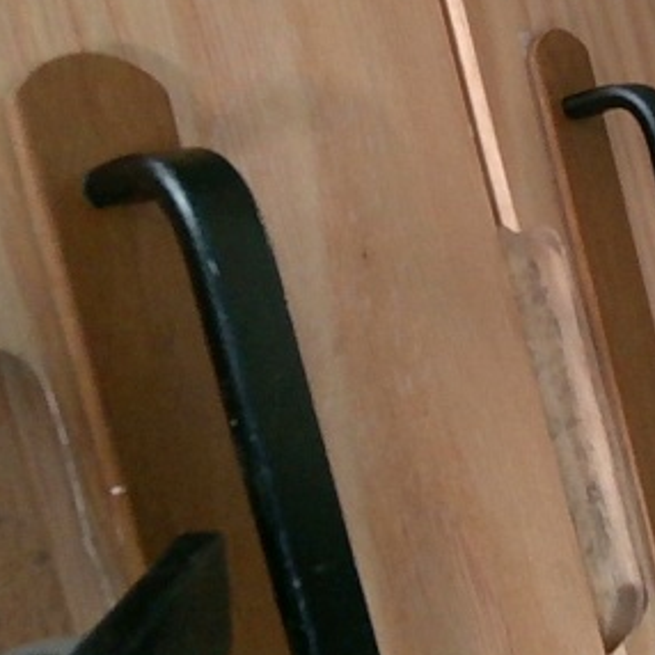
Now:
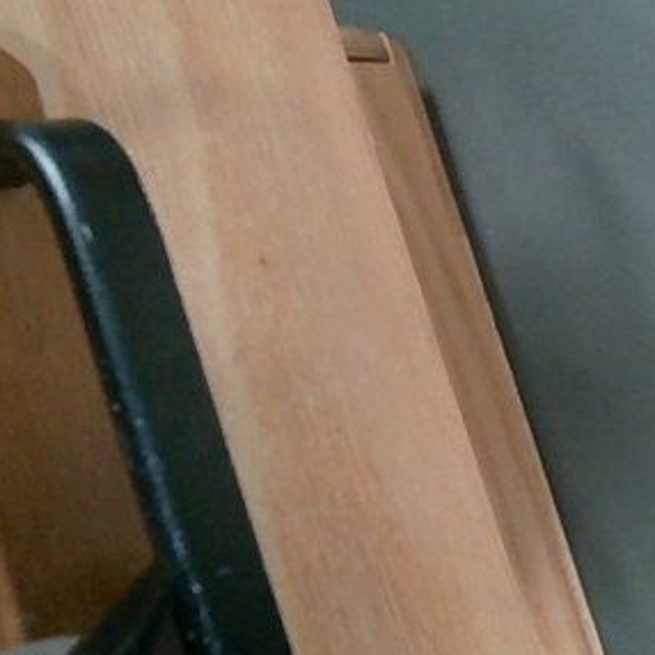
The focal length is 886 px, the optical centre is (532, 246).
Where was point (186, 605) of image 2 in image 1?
on the gripper
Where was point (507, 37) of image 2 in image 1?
out of view
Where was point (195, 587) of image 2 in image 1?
on the gripper
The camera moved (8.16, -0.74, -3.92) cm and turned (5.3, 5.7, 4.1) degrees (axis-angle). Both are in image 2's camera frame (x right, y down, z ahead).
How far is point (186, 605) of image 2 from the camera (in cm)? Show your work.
Same point in image 1: it moves with the camera, so can't triangulate
Estimated depth ~ 11.6 cm
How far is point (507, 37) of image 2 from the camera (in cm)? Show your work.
Same point in image 1: out of view, so can't triangulate
Estimated depth ~ 39.7 cm
